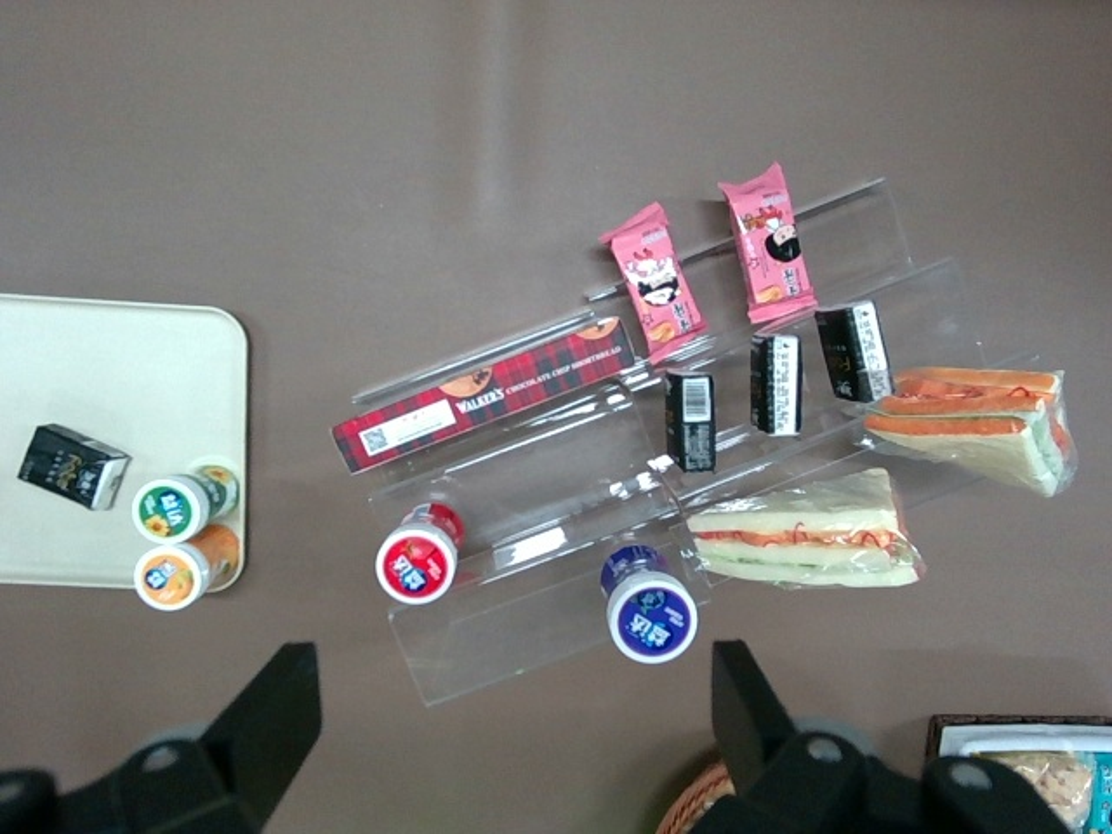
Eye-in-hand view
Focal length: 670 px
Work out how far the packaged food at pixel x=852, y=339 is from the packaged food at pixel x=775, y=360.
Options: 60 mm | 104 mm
60 mm
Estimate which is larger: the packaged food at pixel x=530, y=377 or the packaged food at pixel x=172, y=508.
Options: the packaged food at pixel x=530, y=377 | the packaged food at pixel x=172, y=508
the packaged food at pixel x=530, y=377
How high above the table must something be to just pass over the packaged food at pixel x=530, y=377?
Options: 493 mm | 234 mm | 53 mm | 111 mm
111 mm
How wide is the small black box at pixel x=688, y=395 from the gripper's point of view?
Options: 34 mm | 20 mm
34 mm
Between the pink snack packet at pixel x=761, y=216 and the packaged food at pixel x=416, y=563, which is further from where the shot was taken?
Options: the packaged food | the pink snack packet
the pink snack packet
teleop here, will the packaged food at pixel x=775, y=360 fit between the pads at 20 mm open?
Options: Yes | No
No
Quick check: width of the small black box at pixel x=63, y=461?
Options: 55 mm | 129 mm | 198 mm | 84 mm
55 mm
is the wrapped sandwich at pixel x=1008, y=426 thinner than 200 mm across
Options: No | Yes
Yes
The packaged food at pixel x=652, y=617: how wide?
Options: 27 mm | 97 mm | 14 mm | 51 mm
51 mm
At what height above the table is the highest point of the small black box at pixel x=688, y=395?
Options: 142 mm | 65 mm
142 mm
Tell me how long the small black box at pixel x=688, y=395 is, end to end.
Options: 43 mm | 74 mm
74 mm
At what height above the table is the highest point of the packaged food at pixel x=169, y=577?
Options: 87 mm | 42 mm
87 mm
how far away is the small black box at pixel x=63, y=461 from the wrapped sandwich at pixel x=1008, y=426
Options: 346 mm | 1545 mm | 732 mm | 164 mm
732 mm
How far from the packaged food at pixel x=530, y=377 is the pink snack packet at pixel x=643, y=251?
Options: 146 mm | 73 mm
146 mm
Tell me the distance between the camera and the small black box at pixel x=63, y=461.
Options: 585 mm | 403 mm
585 mm
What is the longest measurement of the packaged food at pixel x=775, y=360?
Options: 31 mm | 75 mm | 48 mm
75 mm
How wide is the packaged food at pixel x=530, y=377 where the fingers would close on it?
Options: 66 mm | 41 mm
41 mm
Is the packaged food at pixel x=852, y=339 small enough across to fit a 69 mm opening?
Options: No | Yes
Yes
